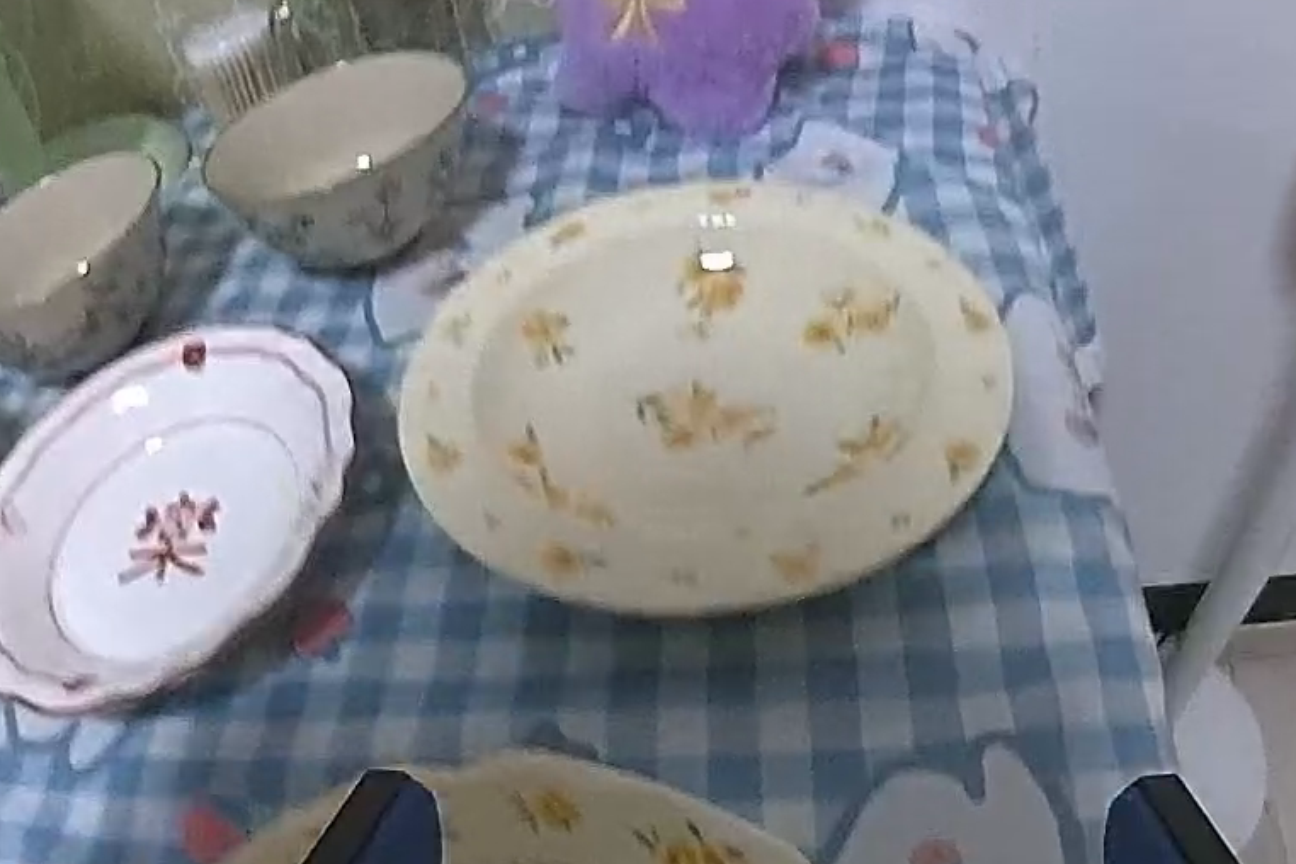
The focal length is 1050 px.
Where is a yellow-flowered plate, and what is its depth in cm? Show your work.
Position in the image: (696, 393)
Edge pixels: (400, 398), (1011, 398)
Size in the image = 1011 − 400 = 611 px
Actual size ≈ 20.4 cm
Distance from the camera = focal length × actual size ÷ size in the image = 1050 × 20.4 ÷ 611 = 35.1 cm
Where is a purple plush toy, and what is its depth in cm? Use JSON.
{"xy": [687, 0], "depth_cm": 44.7}
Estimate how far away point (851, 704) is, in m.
0.30
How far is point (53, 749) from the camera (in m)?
0.30
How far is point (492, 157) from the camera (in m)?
0.50
